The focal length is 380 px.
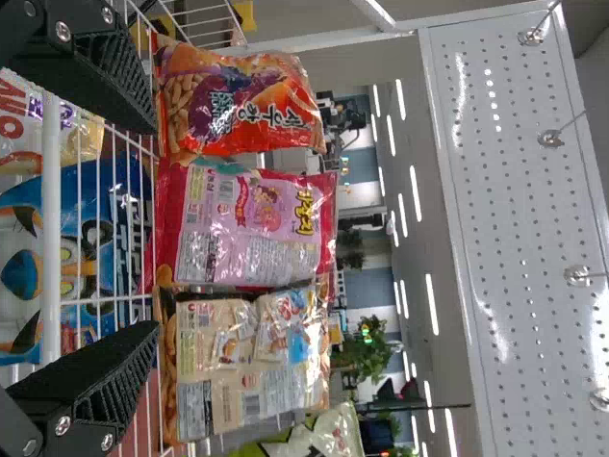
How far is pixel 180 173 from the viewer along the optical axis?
43.2 centimetres

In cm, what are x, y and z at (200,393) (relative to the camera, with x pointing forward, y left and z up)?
(39.2, 10.7, -17.1)

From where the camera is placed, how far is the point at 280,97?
0.483 m

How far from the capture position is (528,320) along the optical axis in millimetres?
424

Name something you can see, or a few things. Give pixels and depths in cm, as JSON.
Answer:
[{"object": "pink bag", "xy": [250, 224], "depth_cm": 44.9}]

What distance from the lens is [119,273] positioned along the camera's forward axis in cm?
45.5

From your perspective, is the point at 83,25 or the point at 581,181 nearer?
the point at 83,25

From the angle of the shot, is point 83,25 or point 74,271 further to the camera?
point 74,271

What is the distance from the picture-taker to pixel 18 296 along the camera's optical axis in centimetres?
42.4

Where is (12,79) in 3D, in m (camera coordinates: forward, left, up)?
(0.474, 0.366, 0.188)

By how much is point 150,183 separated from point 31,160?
0.155 meters

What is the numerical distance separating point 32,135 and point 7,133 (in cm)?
2.5

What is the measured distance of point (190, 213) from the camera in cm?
42.7

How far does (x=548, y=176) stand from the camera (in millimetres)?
456

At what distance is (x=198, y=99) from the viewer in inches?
17.42

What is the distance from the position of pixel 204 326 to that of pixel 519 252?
0.365 meters

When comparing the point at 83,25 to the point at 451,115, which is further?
the point at 451,115

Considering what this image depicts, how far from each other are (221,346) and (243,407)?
6.9 centimetres
